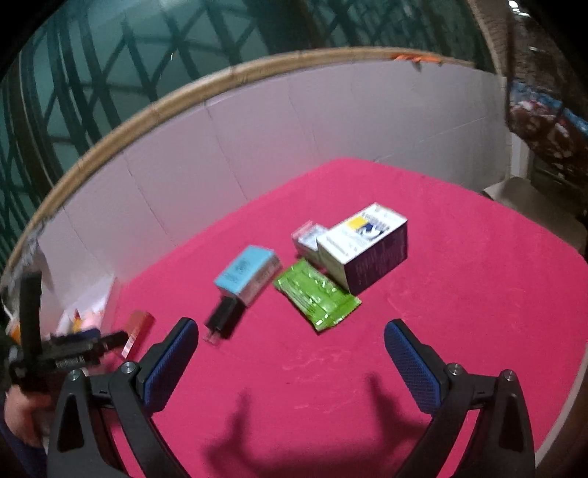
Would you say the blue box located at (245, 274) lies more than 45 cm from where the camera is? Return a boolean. false
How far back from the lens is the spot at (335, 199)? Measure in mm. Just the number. 369
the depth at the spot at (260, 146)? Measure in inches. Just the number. 17.6
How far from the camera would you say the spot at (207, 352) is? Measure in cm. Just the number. 22.5
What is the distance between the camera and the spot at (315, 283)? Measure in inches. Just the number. 9.1
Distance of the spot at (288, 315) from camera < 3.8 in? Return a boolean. false
